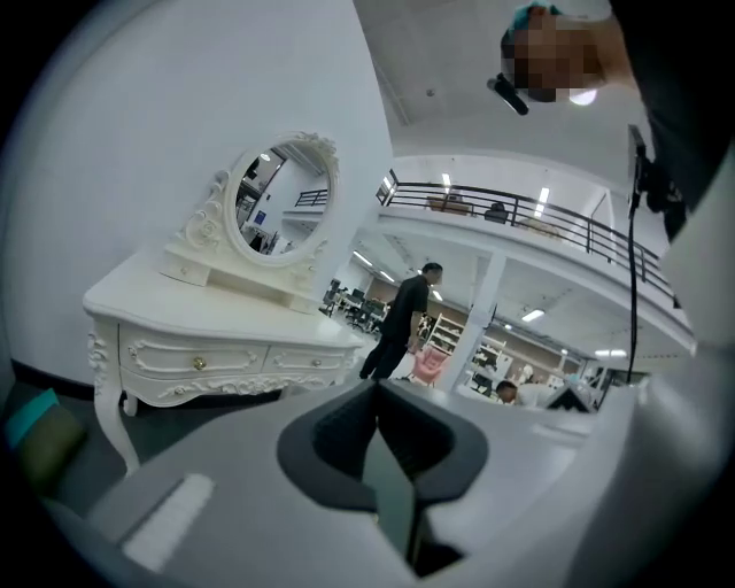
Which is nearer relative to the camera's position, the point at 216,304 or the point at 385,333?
the point at 216,304

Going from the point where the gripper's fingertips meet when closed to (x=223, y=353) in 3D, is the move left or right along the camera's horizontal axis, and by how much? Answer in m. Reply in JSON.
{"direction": "left", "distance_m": 0.387}

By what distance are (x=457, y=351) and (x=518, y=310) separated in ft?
8.580

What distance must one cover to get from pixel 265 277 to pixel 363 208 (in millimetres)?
728

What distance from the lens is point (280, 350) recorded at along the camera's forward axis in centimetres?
50.6

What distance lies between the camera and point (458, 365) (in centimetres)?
211.6

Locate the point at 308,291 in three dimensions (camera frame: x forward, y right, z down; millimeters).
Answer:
(944, -354, -13)

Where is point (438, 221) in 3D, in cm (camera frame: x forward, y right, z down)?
(265.4, 111.3, -120.5)

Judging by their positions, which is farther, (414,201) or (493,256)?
(414,201)

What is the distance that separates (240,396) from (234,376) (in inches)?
27.13

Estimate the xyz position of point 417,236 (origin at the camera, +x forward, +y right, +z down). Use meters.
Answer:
(2.947, 0.825, -1.025)

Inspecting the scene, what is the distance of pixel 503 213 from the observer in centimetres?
236.9

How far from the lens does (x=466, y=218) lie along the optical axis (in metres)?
2.413

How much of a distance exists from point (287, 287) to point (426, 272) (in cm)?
138.9

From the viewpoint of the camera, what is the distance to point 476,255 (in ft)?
8.477

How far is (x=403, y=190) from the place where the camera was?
339.8 cm

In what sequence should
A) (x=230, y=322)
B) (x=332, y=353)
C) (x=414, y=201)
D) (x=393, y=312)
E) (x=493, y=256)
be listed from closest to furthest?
(x=230, y=322), (x=332, y=353), (x=393, y=312), (x=493, y=256), (x=414, y=201)

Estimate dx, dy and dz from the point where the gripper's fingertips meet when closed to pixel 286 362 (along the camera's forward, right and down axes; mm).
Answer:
(427, -298, 183)

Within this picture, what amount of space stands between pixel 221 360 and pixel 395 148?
202.67 inches

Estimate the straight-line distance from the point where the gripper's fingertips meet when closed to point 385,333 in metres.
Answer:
1.631

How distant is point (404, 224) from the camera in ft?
9.892

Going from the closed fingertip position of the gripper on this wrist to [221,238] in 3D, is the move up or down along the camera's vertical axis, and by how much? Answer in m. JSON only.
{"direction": "up", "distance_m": 0.266}

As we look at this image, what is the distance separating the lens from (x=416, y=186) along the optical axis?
330.8 centimetres

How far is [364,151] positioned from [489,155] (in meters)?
3.635

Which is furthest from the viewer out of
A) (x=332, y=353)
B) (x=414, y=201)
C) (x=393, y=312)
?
(x=414, y=201)

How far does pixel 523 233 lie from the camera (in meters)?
1.938

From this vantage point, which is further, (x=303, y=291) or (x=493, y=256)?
(x=493, y=256)
